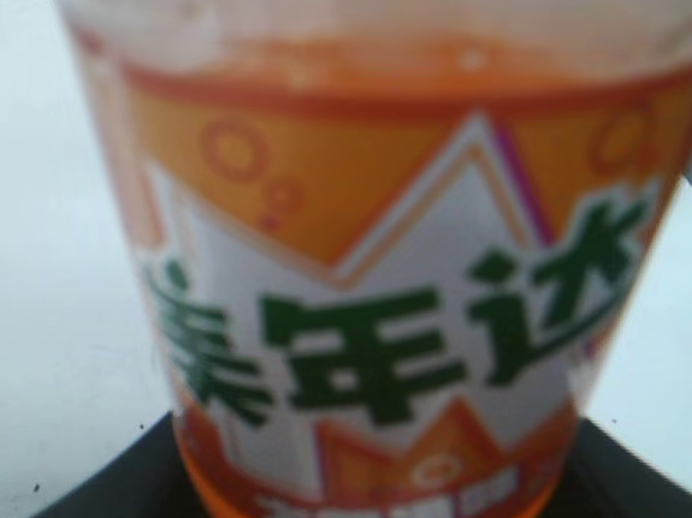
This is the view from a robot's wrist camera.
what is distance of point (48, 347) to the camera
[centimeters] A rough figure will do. 21
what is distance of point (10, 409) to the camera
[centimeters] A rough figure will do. 19
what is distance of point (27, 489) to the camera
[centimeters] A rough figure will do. 17
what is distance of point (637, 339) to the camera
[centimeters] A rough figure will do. 21
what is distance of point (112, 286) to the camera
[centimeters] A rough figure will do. 23
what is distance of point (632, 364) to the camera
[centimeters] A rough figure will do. 21
